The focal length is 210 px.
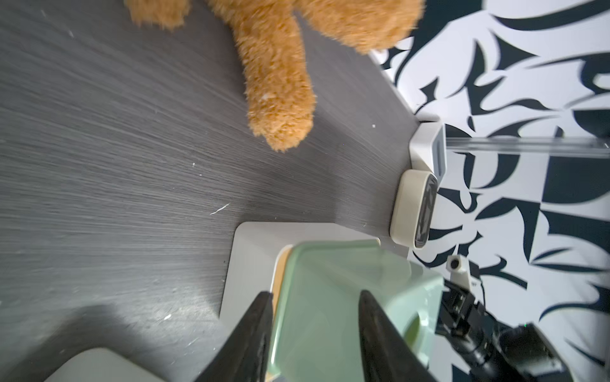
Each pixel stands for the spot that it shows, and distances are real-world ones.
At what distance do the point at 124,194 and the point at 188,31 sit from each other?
6.14 inches

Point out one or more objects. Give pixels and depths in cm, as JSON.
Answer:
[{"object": "green box", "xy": [326, 298], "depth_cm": 17.7}]

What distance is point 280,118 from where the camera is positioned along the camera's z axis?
0.645 feet

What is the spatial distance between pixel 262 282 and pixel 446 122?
727mm

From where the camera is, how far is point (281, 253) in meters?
0.20

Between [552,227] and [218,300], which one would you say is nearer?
[218,300]

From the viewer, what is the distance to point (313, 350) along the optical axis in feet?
0.58

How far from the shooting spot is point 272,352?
0.20m

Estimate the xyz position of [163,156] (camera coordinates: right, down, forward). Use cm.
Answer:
(-14.3, -2.5, 20.7)

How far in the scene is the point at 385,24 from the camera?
7.98 inches

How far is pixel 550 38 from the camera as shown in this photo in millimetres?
360

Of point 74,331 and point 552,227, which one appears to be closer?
point 74,331

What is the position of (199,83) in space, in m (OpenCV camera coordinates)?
(-0.116, -0.097, 0.222)

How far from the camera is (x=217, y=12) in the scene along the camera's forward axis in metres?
0.22

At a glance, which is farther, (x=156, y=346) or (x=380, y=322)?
(x=156, y=346)

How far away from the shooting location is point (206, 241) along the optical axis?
0.25 metres

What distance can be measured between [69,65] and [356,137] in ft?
1.27

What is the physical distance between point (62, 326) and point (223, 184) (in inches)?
6.51
